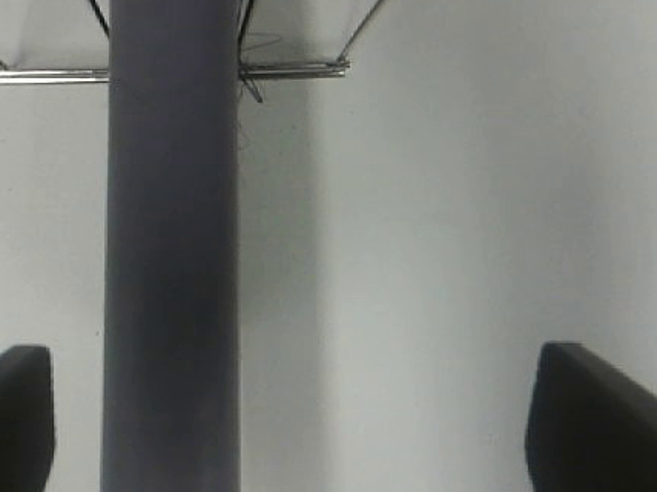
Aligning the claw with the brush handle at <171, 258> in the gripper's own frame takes 2.4 centimeters to the left and 0.6 centimeters up.
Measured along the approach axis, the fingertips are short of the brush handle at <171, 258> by 3.8 centimeters.
